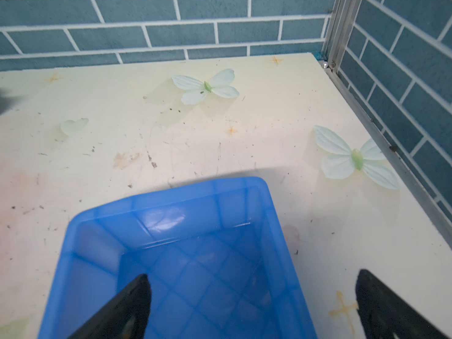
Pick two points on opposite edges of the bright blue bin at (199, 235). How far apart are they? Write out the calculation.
True size ≈ 13.5 cm
Edge pixels: (59, 258), (290, 257)
Size in pixels = √((290 - 59)² + (258 - 257)²) = 231 px
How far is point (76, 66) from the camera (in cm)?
35.8
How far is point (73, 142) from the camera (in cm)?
25.7
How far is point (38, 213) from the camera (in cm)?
20.1
